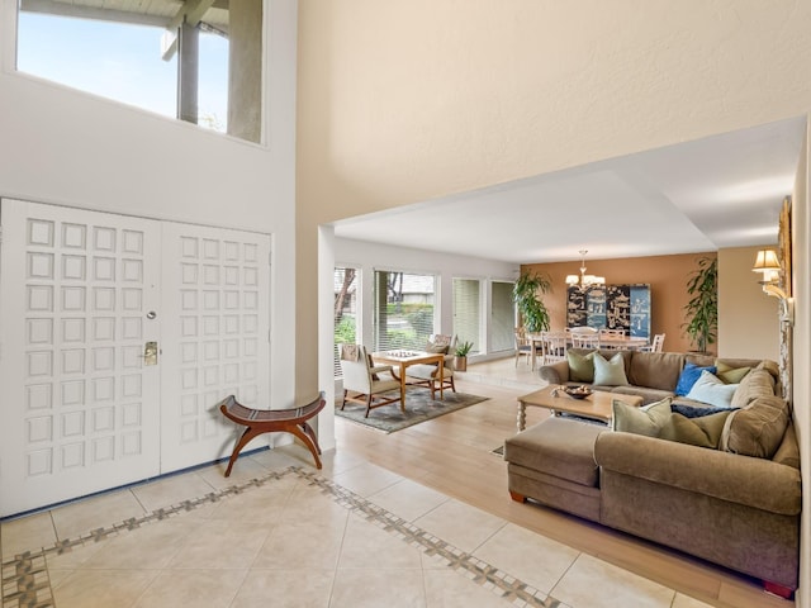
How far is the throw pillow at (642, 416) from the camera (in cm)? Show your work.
Endpoints: (611, 421), (672, 418)
Actual span: about 38.5 cm
Span in the image = sqrt((672 - 611)^2 + (421 - 418)^2) = 61 px
Focal length: about 410 px
Distance = focal length * actual span / span in the image = 410 * 38.5 / 61 = 258.8 cm
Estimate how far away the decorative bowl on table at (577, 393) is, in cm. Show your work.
Endpoints: (564, 392), (592, 392)
Actual span: about 29.2 cm
Span in the image = 592 - 564 = 28 px
Distance = focal length * actual span / span in the image = 410 * 29.2 / 28 = 427.6 cm
